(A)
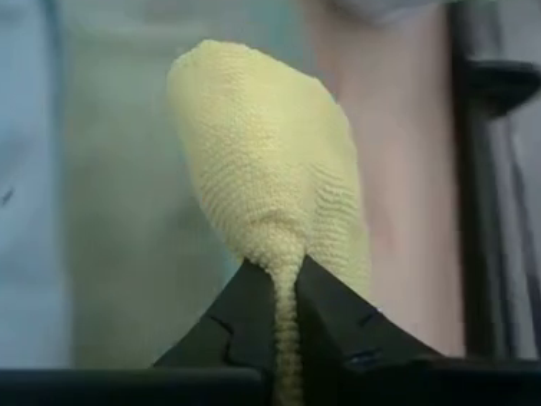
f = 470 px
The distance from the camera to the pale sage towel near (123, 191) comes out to 7.9 in.
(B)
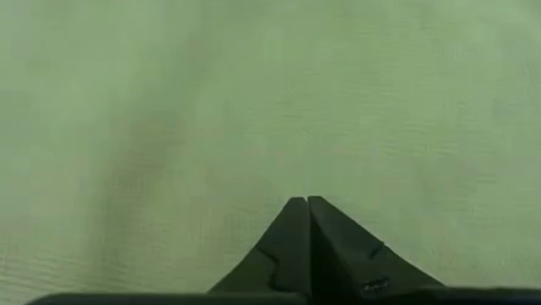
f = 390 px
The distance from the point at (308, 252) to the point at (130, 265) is 2.7 in.
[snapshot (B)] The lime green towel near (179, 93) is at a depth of 5.4 in.
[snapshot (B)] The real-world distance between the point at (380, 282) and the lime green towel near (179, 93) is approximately 3.9 in.
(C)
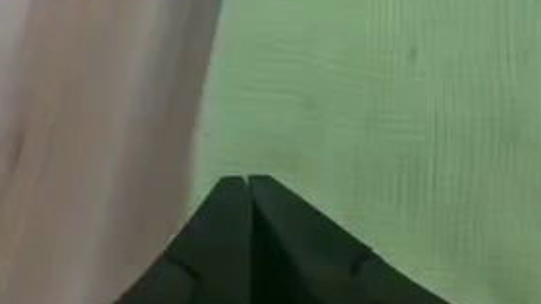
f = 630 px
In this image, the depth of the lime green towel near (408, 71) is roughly 5.4 in.
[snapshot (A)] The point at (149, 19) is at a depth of 9.7 in.
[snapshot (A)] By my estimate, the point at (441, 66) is 15.0 in from the camera.
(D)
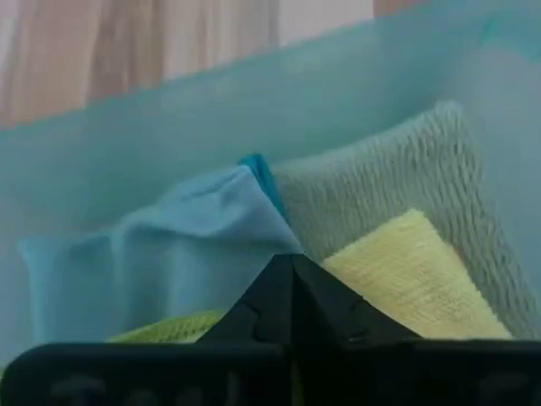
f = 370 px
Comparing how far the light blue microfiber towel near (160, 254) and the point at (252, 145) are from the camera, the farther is the point at (252, 145).
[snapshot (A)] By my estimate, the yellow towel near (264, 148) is 4.3 in from the camera.
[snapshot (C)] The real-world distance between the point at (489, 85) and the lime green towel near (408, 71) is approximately 0.6 in.
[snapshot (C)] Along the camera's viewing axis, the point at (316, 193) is 5.3 in out.
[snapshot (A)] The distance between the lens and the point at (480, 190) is 12.6 in.
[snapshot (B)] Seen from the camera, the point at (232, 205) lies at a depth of 4.9 in.
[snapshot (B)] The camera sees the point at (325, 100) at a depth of 5.4 in.
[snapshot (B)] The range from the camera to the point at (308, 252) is 2.9 in.
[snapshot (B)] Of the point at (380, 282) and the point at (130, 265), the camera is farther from the point at (130, 265).
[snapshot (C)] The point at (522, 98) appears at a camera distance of 5.4 in.
